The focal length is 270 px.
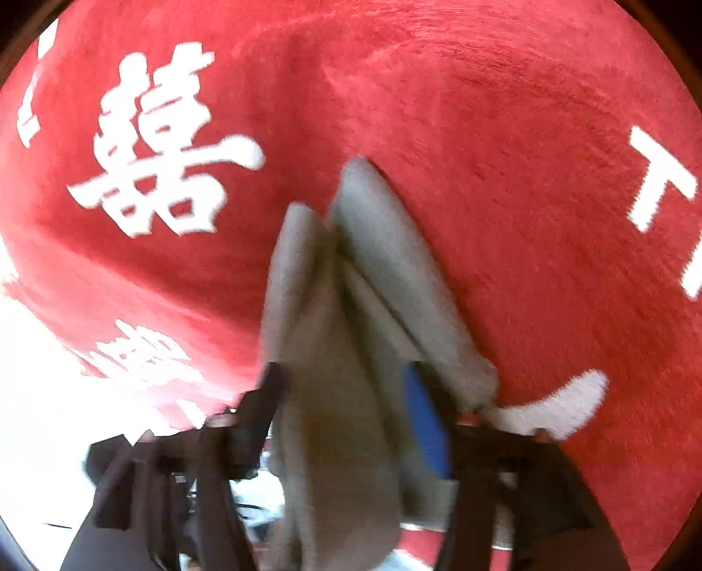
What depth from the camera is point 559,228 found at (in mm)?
68

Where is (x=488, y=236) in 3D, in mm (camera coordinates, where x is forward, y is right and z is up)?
(96, 57, 24)

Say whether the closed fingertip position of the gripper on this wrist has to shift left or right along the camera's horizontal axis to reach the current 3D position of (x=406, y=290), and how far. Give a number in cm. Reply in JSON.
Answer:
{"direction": "right", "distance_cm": 2.6}

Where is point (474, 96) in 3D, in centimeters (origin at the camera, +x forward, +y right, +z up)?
(8.0, 5.4, 8.4)

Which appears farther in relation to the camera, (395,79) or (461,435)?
(395,79)

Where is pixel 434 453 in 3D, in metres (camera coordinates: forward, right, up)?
(0.076, 0.029, -0.051)

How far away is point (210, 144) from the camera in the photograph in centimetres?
14.9

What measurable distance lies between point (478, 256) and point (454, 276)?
1.8 centimetres

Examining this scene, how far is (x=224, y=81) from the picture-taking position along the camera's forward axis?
120mm

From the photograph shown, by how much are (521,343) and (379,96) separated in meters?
0.149

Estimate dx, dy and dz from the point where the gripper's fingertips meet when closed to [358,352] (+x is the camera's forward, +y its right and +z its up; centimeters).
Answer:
(0.8, 0.5, 0.9)

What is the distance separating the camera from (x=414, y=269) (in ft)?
0.386

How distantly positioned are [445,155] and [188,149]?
6.66 inches

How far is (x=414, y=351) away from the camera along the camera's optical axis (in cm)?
11.3

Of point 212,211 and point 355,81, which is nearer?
point 355,81

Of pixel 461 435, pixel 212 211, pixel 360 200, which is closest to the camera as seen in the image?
pixel 461 435

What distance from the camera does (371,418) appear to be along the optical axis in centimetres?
12.5

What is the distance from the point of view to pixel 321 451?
0.350ft

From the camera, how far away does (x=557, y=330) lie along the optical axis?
75 millimetres

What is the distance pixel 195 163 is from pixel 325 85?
10.7 centimetres

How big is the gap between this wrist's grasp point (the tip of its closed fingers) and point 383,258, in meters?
0.058

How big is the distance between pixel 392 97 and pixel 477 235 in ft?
0.301

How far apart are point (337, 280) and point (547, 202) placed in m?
0.112

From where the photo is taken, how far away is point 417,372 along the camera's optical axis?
10.2 cm

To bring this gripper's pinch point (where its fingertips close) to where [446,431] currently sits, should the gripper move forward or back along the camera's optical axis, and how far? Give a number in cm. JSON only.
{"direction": "back", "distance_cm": 5.3}

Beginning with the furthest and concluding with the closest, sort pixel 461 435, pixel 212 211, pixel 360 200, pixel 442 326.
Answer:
pixel 212 211, pixel 360 200, pixel 442 326, pixel 461 435

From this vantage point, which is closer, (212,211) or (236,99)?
(236,99)
